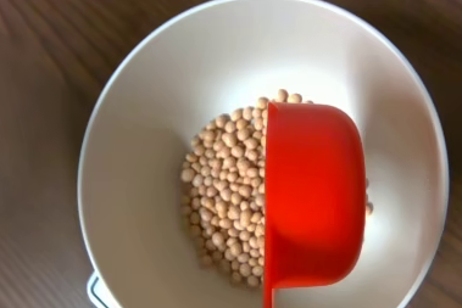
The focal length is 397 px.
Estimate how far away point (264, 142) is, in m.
0.225
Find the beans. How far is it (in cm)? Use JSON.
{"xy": [226, 205], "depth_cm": 23.2}
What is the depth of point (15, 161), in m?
0.329
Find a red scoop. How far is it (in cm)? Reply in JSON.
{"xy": [314, 196], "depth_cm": 9.3}
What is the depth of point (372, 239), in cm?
21.2
